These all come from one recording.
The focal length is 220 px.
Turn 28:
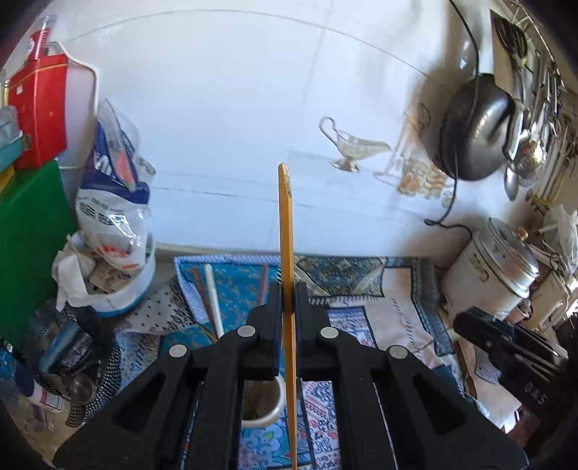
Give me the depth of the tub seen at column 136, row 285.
Estimated at 26.9 centimeters.
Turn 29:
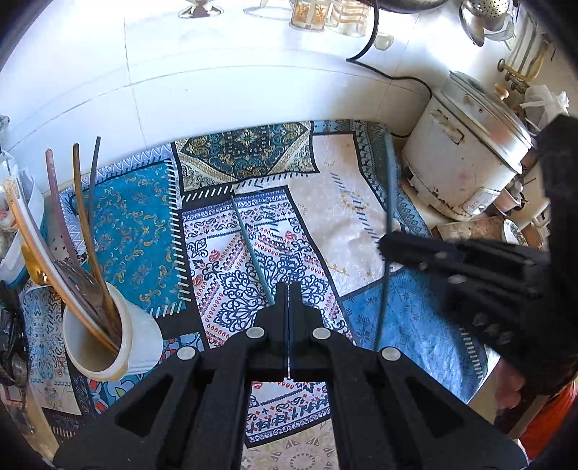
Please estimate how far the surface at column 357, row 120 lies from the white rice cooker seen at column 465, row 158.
Best guess: 22.8 centimeters.
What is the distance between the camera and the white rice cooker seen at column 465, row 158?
Close to 28.2 centimeters.
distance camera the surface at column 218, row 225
It's about 29.9 centimeters away.
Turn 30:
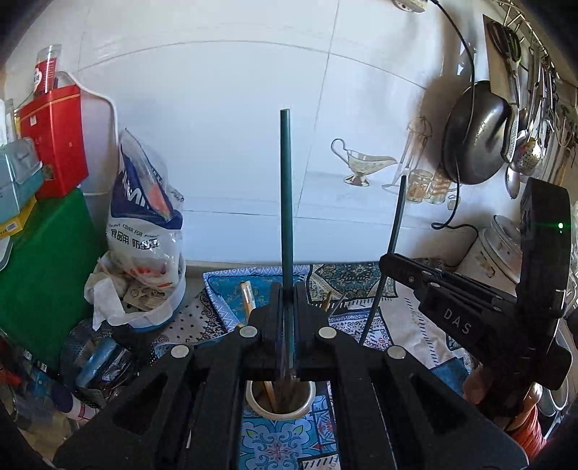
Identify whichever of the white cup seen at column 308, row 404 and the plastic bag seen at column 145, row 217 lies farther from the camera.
The plastic bag sits farther back.
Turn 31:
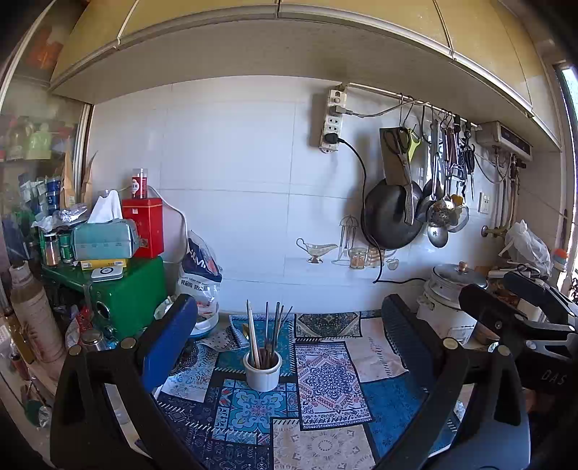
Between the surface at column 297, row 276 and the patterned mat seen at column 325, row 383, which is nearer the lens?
It looks like the patterned mat seen at column 325, row 383 is nearer.
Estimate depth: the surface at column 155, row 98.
The camera is 58.1 centimeters from the surface at column 155, row 98.
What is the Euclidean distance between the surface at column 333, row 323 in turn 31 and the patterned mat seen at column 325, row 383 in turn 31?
Roughly 27.2 centimeters in a straight line.
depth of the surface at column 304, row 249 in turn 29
It's 30.4 centimeters away.
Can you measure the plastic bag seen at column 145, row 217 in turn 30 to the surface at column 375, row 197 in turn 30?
That's roughly 40.0 centimeters.
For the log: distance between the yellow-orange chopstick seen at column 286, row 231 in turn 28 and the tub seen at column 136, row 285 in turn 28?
My estimate is 28.1 centimeters.
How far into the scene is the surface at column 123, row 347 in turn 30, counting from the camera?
24.4 centimeters.
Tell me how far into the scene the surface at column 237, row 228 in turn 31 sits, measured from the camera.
Somewhere near 69.0 centimeters.
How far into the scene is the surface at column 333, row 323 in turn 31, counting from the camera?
Roughly 74.7 centimeters.
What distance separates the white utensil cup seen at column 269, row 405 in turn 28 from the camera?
The depth is 20.8 centimeters.
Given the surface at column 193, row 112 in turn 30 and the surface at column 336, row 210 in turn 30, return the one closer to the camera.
That would be the surface at column 193, row 112 in turn 30.
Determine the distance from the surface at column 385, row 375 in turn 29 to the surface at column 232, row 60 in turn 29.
Straight line: 34.8 centimeters.
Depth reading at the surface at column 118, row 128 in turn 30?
Roughly 26.0 centimeters from the viewpoint.
